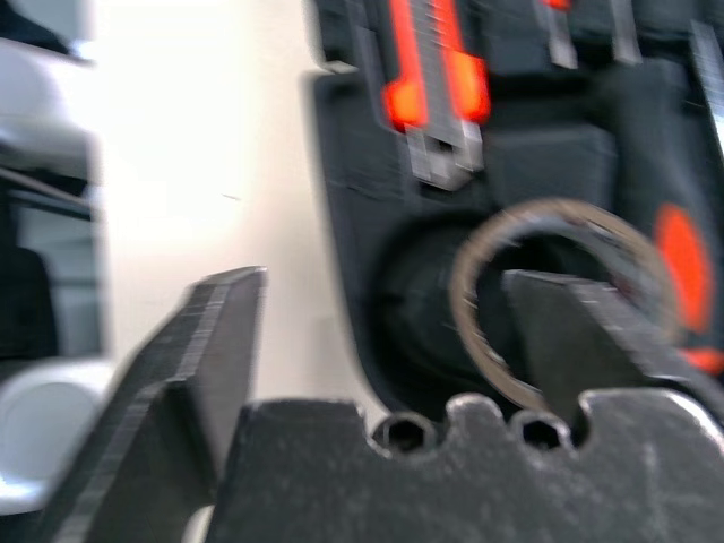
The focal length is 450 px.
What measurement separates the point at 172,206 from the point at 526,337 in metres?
0.11

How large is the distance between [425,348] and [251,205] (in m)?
0.07

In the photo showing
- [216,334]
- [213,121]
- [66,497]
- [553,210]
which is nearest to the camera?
[66,497]

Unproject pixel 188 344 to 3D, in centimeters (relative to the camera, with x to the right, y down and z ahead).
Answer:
(-2.5, 1.1, 6.7)

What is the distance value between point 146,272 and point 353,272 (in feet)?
0.23

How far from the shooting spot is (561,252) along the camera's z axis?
0.12 m

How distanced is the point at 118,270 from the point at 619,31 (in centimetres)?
16.9

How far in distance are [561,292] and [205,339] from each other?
6.2cm

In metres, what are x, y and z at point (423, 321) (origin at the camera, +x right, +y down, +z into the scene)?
(0.018, 0.014, 0.118)

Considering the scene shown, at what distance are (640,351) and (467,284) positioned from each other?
5.0 centimetres

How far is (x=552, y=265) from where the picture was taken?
117 mm

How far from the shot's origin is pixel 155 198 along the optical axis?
0.14 meters

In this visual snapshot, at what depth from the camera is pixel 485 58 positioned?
13.0cm

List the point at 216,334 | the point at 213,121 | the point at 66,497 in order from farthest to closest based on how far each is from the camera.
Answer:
the point at 213,121, the point at 216,334, the point at 66,497

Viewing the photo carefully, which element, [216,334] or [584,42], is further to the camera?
[584,42]

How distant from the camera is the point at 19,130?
331 millimetres

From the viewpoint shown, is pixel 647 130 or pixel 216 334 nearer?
pixel 216 334

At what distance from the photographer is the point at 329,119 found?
0.418ft

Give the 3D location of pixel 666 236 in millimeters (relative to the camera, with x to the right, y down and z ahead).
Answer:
(81, -8, 116)

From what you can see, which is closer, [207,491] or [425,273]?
[207,491]

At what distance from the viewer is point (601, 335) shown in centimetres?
7.0

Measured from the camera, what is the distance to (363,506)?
1.76 inches

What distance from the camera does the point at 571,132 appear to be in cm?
12.6
